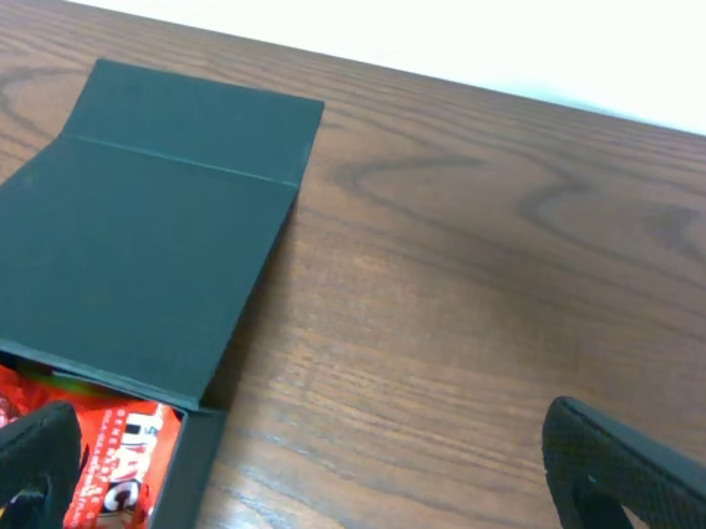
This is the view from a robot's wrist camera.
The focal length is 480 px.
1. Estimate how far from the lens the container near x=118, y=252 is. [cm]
29.1 centimeters.
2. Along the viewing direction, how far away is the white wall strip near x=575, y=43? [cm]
35.5 centimeters.
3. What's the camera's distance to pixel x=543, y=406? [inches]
12.4 inches.
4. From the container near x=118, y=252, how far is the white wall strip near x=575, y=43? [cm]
34.8 centimeters.
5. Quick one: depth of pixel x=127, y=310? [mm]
262 millimeters.
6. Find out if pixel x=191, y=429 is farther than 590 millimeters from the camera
No.
